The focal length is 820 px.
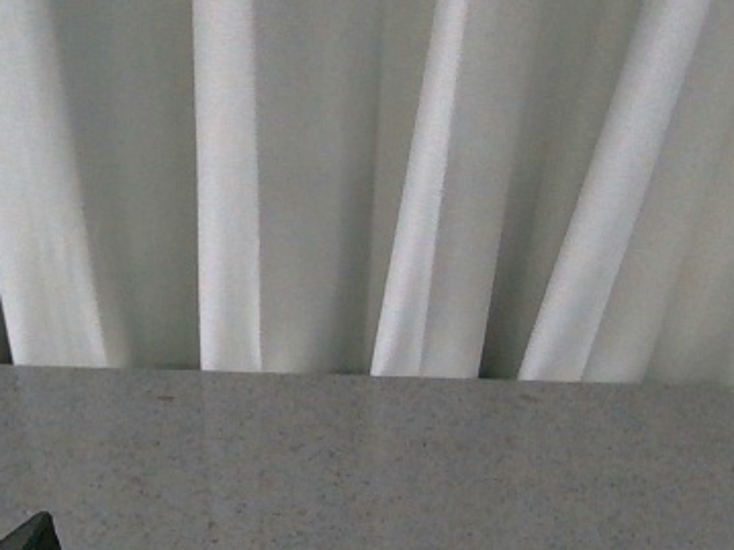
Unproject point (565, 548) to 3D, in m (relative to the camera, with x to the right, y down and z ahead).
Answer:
(0.119, 0.165, 0.482)

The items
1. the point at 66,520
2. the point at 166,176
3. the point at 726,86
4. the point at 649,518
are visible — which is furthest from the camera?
the point at 166,176

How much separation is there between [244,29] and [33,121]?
0.496ft

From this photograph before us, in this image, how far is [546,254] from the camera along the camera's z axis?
24.46 inches

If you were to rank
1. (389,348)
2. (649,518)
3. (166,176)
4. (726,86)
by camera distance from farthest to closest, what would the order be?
1. (389,348)
2. (166,176)
3. (726,86)
4. (649,518)

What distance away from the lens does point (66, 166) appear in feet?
1.805

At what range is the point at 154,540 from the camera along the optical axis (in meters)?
0.466

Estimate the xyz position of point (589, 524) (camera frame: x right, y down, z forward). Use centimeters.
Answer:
(14.0, 15.6, 50.5)

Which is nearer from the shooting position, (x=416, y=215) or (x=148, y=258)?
(x=416, y=215)

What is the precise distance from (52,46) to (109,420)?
255 millimetres

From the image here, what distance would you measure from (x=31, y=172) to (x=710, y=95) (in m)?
0.448

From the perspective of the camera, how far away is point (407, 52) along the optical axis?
1.811 feet

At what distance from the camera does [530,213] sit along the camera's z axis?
61.8cm

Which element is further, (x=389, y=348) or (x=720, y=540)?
(x=389, y=348)

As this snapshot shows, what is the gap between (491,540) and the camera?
0.485 m

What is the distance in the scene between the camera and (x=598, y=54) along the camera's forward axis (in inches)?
22.29

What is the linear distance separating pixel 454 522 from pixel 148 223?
31.2 centimetres

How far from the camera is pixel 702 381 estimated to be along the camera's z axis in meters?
0.684

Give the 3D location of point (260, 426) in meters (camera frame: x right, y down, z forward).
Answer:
(-0.077, 0.110, 0.581)

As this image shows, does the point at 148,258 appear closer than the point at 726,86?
No

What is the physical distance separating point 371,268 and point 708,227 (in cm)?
24.7

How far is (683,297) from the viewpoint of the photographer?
0.646m

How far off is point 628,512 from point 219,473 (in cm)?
26.6
